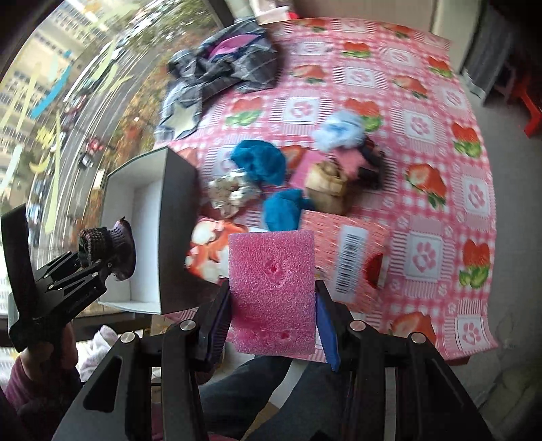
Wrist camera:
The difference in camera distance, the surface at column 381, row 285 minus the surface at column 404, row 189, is -13.9 cm.
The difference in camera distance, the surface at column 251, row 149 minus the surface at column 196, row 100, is -11.6 cm.
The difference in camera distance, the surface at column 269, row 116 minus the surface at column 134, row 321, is -37.0 cm.
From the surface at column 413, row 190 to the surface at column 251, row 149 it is 26.9 cm.
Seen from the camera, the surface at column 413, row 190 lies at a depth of 28.6 cm.
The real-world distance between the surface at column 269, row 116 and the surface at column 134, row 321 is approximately 98.0 cm.
